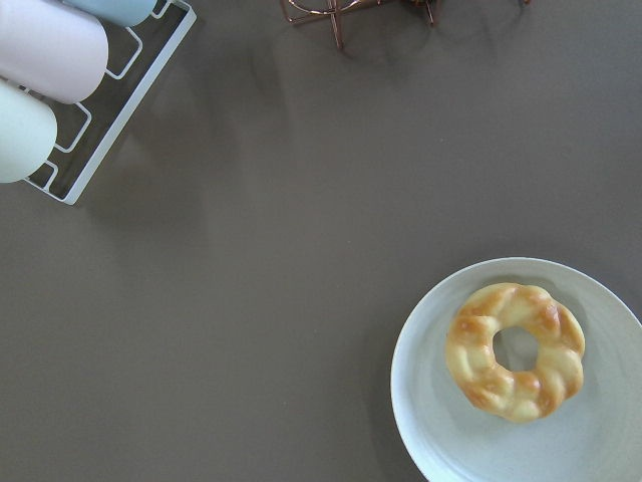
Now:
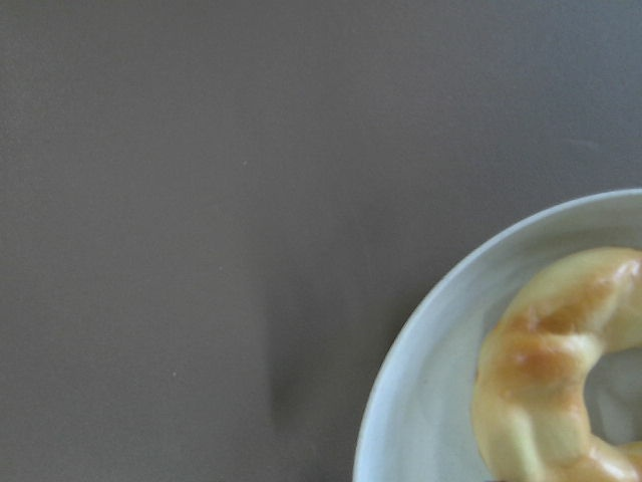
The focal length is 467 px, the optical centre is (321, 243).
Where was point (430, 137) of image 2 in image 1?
[431, 233]
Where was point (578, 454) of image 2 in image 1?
[486, 366]
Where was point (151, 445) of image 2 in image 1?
[304, 363]
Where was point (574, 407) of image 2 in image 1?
[485, 346]
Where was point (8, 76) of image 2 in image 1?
[252, 204]
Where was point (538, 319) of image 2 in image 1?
[471, 310]
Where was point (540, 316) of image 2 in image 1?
[472, 309]
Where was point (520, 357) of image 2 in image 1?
[463, 325]
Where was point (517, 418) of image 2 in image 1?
[461, 350]
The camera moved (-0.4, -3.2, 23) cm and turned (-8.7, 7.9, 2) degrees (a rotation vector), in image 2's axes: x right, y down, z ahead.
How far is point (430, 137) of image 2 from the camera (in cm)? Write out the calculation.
Match in image 1: (431, 233)
Lens distortion: small
With the camera's turn undone = (431, 233) rotated by (8.7, -7.9, -2) degrees = (364, 159)
Disparity in x = 364 - 430 = -66 px
Pixels from centre = 364 - 321 = 43 px
Depth = (focal length × move right - pixels from centre × move ahead) / disparity = (467 × (-0.4) - 43 × 23) / (-66) = (-186.8 - 989) / (-66) = -1175.8 / (-66) = 17.8 cm
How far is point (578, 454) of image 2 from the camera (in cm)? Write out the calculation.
Match in image 1: (486, 366)
Lens distortion: small
With the camera's turn undone = (486, 366) rotated by (8.7, -7.9, -2) degrees = (416, 285)
Disparity in y = 285 - 454 = -169 px
Pixels from centre = 285 - 243 = 42 px
Depth = (focal length × move down - pixels from centre × move ahead) / disparity = (467 × (-3.2) - 42 × 23) / (-169) = (-1494.4 - 966) / (-169) = -2460.4 / (-169) = 14.6 cm
